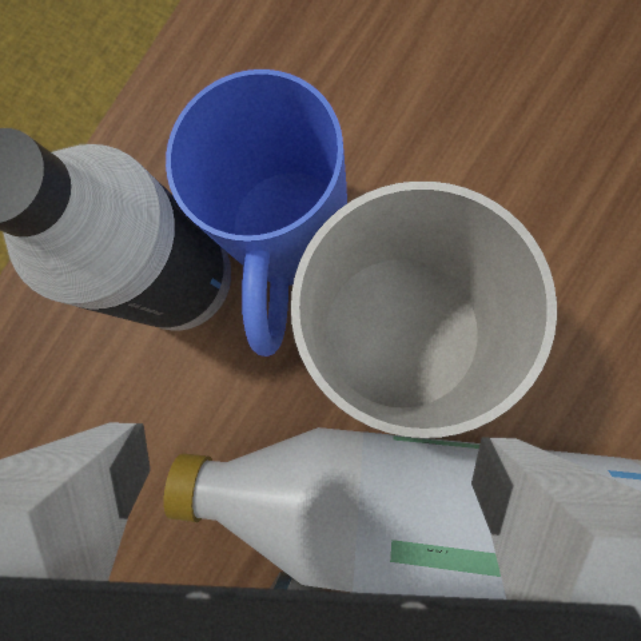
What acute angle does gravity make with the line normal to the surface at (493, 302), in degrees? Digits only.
88
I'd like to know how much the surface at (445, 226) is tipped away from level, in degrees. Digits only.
89
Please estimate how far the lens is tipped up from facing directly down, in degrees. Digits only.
9
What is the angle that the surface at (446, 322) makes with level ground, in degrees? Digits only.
0
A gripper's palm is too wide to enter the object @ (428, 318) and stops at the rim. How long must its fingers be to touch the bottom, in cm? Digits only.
9.0
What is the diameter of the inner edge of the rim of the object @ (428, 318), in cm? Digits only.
8.4
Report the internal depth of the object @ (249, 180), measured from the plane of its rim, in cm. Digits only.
8.5
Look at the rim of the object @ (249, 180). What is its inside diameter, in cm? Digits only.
6.6
